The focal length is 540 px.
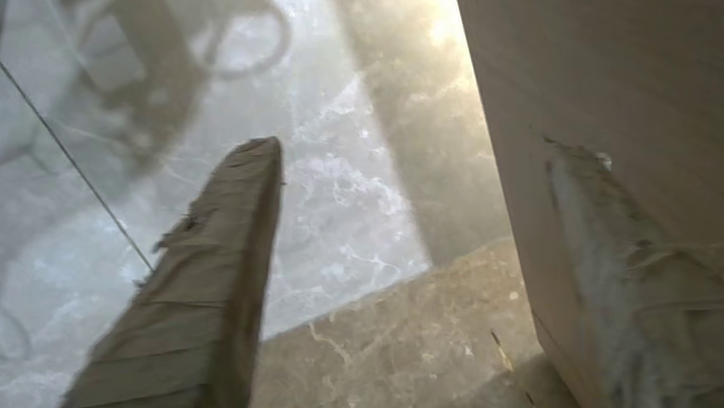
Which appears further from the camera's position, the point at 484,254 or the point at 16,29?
the point at 484,254

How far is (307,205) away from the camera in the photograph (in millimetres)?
669

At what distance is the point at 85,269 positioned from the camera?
671mm

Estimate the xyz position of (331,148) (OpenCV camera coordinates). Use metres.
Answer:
(-0.036, -0.066, 0.632)

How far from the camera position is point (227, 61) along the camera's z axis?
560 mm

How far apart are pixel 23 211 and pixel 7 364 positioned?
0.820 feet

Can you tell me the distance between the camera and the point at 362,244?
71.4 centimetres

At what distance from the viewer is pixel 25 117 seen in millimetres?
564

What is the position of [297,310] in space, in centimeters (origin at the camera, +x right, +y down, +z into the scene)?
(-8.9, 14.9, 75.7)

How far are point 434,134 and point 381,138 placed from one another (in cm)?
6.4

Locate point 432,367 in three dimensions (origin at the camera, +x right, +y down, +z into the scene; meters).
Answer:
(0.086, 0.195, 0.641)

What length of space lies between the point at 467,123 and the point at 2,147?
1.718 feet

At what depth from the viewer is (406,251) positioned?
2.393 feet

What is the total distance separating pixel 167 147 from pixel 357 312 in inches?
13.09

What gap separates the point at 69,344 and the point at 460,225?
1.801ft

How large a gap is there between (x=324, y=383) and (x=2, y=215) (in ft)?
1.41

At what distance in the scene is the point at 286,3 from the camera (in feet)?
1.77

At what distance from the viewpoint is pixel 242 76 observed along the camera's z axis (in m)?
0.57

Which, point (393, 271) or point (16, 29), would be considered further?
point (393, 271)

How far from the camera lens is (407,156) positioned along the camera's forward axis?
0.65 metres
